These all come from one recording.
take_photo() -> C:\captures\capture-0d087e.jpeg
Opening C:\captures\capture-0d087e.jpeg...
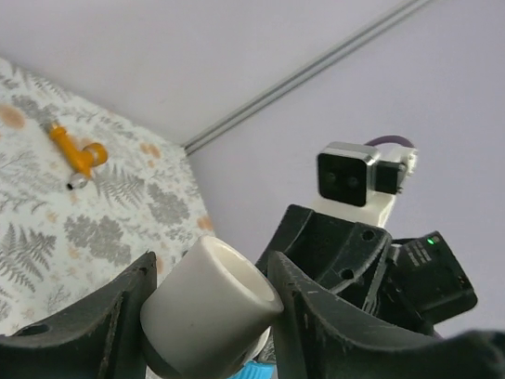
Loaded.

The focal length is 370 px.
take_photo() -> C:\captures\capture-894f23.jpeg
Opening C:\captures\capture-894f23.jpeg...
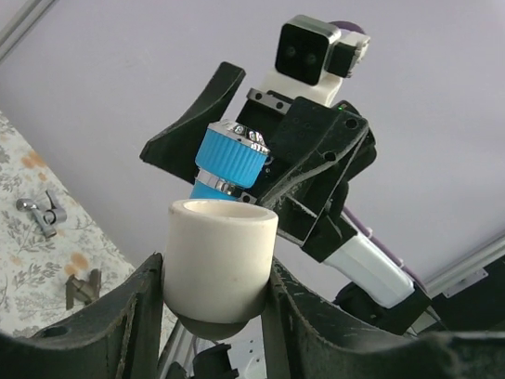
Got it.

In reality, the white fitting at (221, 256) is 3.3 cm wide.
